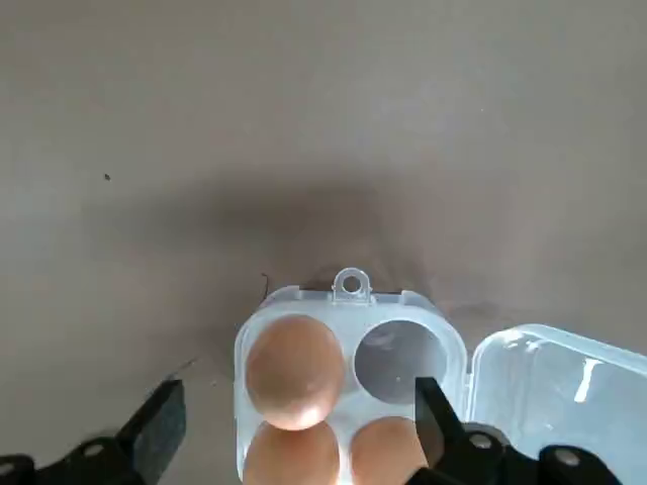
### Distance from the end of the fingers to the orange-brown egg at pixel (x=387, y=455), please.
About 5.1 centimeters

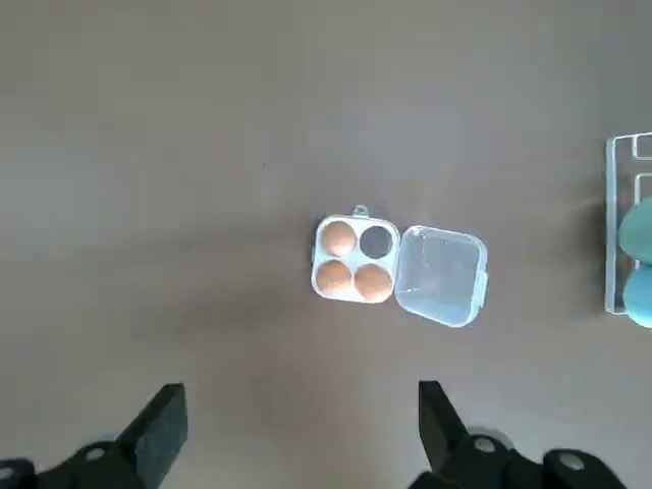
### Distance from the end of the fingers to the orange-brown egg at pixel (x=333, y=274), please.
About 31.3 centimeters

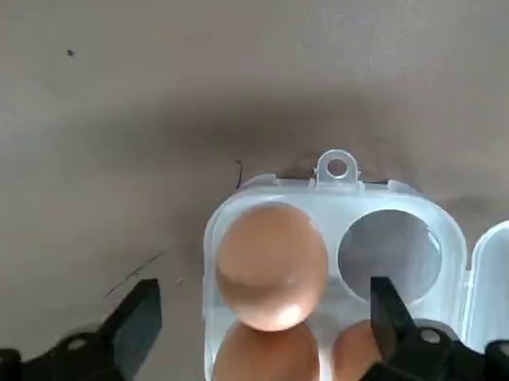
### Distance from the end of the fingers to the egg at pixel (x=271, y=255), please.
About 3.1 centimeters

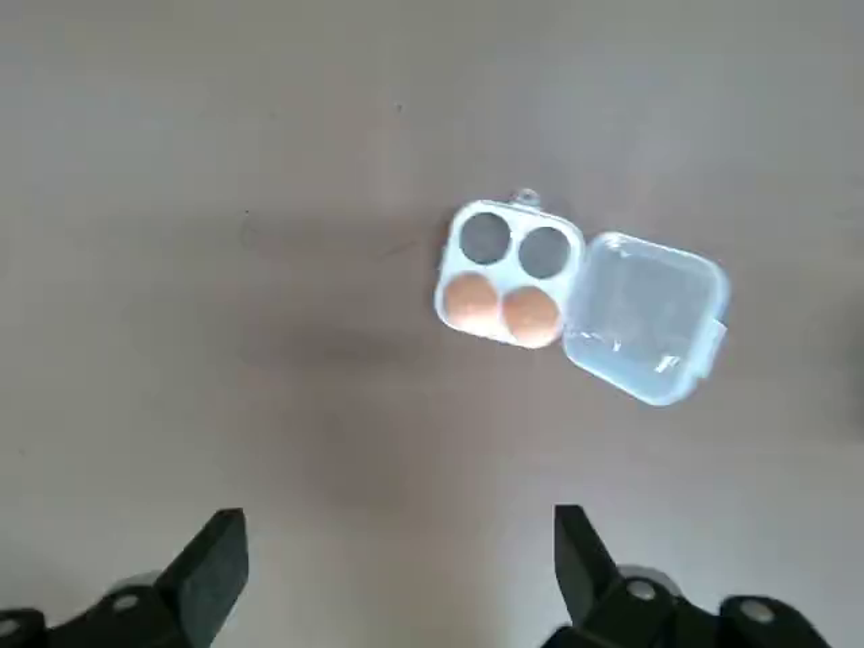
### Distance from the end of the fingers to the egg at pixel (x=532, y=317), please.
About 25.9 centimeters

